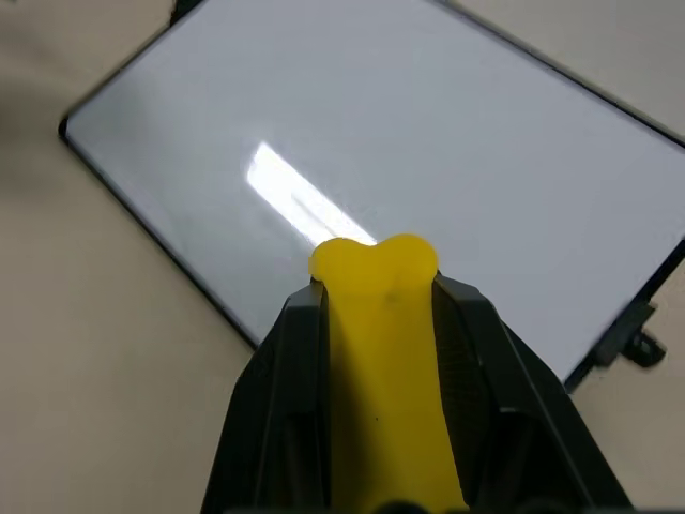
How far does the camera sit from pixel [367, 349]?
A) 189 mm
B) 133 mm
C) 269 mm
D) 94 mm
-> D)
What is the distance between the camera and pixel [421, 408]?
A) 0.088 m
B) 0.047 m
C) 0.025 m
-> A)
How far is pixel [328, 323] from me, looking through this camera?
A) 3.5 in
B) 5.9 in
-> A)
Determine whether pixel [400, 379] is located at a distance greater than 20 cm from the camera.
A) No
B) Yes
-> A)
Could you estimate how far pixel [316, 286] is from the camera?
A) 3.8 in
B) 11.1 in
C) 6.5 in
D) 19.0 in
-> A)
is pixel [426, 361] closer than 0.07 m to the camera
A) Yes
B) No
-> B)
